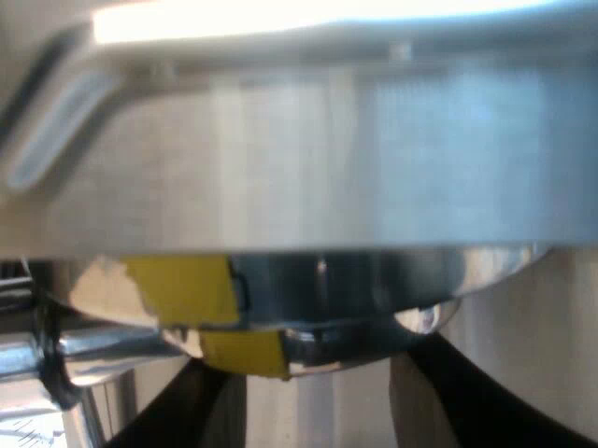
Give the depth of point (x=184, y=379) relative to the camera.
Answer:
Approx. 86 mm.
Give the depth of point (x=456, y=361) relative to the camera.
Answer:
Approx. 87 mm.
Give the depth of point (x=509, y=416) relative to the camera.
Answer:
Approx. 71 mm.
Give the depth of point (x=435, y=361) relative to the camera.
Answer:
Approx. 88 mm.
Give the depth of point (x=413, y=371) relative to the camera.
Answer:
Approx. 90 mm.
